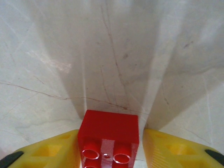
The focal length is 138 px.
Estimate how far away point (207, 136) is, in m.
0.086
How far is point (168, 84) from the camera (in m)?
0.069
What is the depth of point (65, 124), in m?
0.096
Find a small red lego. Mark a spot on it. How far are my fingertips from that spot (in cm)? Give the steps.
Where the fingertips would meet: pixel (112, 136), depth ≈ 9.3 cm
Small red lego: pixel (108, 127), depth ≈ 7.3 cm
Ahead = object depth - fingertip depth = 7.3 - 9.3 = -2.0 cm
Right of the fingertips ≈ -0.2 cm
Down from the fingertips ≈ -1.2 cm
Distance = sqrt(ahead^2 + right^2 + down^2) = sqrt((-2.0)^2 + (-0.2)^2 + (-1.2)^2) = 2.3 cm
